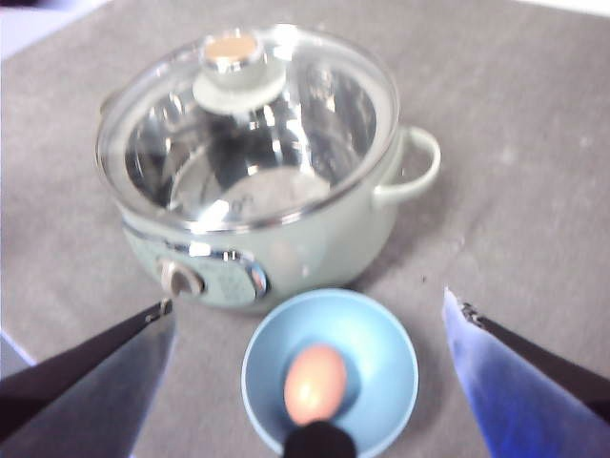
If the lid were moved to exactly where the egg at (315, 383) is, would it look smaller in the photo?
No.
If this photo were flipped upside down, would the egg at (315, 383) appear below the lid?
No.
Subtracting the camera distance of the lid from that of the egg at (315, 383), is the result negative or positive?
Negative.
